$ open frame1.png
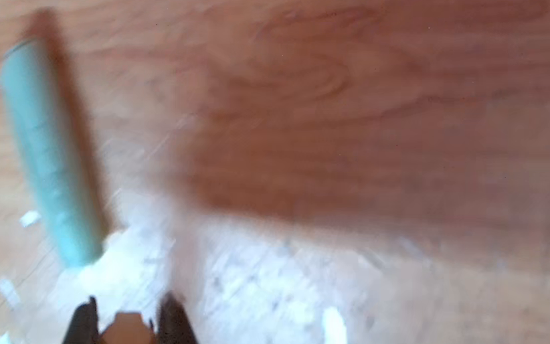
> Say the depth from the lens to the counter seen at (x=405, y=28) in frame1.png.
10.8 cm
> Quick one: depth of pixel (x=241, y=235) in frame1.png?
12.6 cm
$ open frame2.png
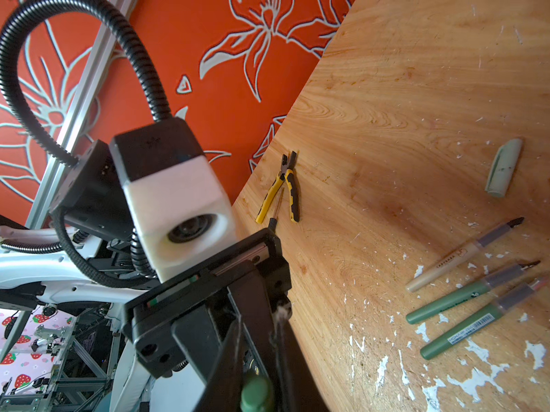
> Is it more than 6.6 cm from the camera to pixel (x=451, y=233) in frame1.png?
yes
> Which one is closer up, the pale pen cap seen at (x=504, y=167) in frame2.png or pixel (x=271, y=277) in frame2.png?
pixel (x=271, y=277) in frame2.png
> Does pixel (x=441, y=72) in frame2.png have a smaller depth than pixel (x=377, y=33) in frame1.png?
no
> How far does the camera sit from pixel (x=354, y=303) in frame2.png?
32.6 cm
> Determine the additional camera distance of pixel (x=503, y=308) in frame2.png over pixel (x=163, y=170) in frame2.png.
14.4 cm
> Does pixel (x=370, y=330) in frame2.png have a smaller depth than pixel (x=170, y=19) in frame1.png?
no
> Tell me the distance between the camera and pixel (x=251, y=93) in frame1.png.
11.3 cm
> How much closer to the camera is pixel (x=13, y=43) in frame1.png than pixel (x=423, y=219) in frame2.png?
19.1 cm
